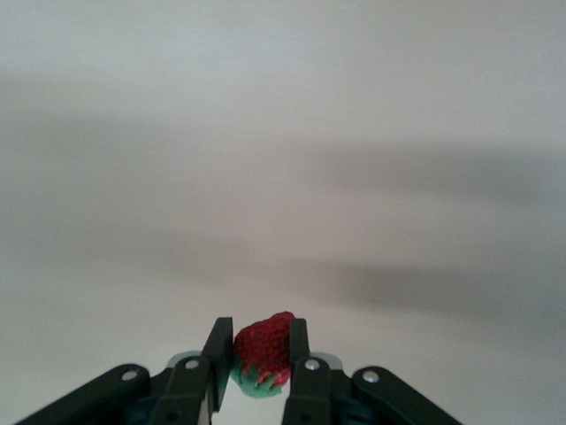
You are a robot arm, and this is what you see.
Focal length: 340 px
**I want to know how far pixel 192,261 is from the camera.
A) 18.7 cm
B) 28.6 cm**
B

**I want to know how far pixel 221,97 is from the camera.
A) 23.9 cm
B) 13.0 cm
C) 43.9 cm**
A

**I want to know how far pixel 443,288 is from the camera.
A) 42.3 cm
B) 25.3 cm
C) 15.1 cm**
B

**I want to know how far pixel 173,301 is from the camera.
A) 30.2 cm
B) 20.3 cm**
A

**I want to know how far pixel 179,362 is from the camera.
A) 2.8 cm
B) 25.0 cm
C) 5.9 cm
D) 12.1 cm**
D

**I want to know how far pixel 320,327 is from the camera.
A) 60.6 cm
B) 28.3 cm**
B

